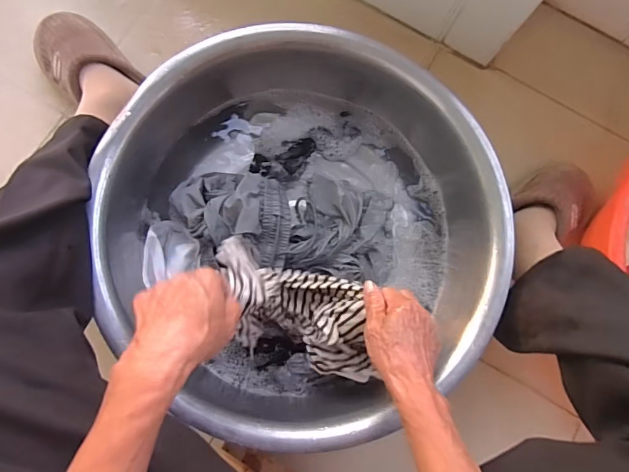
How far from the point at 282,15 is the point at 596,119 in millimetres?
635

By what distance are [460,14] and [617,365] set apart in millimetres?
609

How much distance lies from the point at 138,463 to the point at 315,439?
10.12 inches

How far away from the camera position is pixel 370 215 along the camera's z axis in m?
0.711

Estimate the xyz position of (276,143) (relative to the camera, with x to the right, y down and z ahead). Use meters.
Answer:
(-0.062, -0.150, 0.710)

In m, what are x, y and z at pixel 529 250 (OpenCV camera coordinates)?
(0.315, 0.021, 0.662)

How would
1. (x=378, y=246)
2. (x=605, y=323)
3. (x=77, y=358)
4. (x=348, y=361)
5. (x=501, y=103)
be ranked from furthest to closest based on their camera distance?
(x=501, y=103)
(x=378, y=246)
(x=348, y=361)
(x=605, y=323)
(x=77, y=358)

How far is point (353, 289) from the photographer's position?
1.865 ft

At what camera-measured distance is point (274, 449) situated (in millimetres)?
534

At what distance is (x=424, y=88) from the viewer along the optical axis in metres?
0.654

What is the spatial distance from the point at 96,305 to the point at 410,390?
382 millimetres

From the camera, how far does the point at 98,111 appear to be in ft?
2.056

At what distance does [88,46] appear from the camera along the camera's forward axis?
2.188 ft

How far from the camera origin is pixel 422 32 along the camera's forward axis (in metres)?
0.836

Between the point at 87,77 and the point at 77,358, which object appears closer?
the point at 77,358

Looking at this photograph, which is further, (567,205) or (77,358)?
(567,205)

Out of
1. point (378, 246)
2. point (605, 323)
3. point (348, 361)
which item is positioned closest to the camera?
point (605, 323)

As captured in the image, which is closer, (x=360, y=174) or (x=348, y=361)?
(x=348, y=361)

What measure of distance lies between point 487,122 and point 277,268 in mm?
544

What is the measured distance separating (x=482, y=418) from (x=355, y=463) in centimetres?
23.5

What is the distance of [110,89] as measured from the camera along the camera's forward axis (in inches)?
26.07

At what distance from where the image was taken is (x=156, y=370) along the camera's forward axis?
13.40 inches

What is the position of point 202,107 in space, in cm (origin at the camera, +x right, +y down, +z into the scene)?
(-19.4, -22.3, 75.3)
